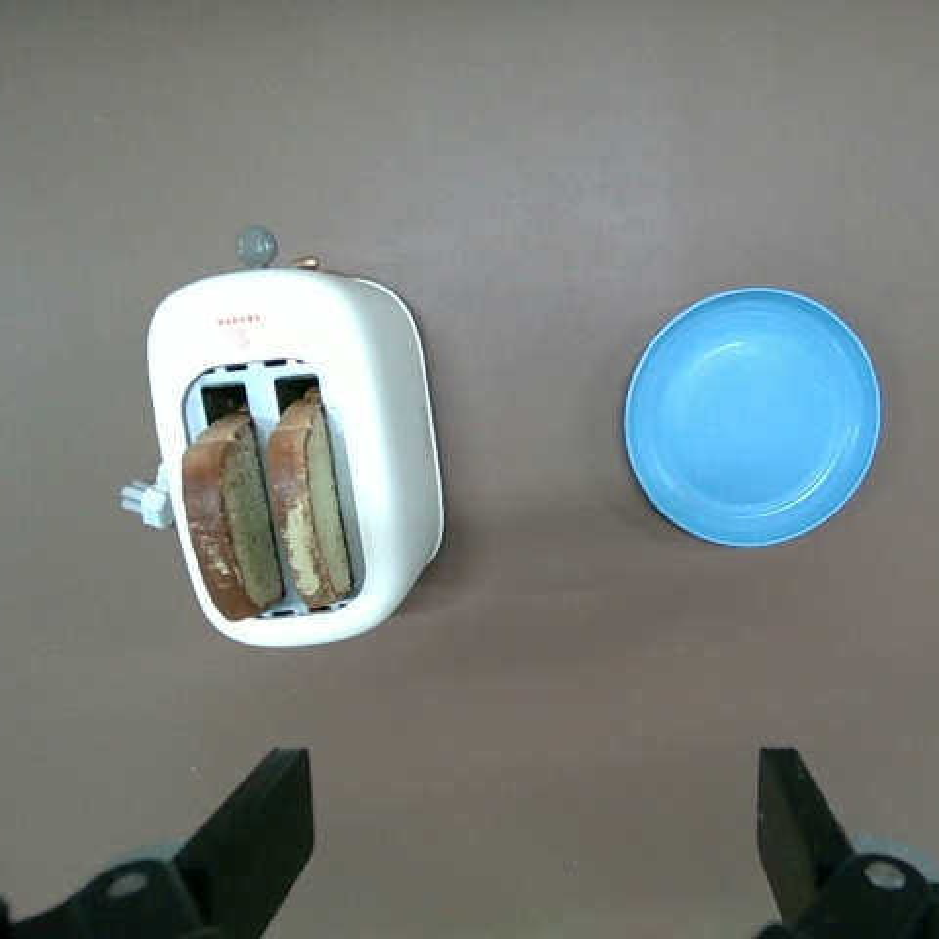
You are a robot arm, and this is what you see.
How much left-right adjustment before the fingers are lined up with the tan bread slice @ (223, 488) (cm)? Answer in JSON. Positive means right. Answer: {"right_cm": -17.3}
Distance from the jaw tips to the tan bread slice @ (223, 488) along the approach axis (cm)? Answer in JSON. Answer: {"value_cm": 22.2}
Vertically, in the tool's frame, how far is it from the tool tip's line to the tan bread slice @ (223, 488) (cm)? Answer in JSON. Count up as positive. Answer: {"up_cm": 3.8}
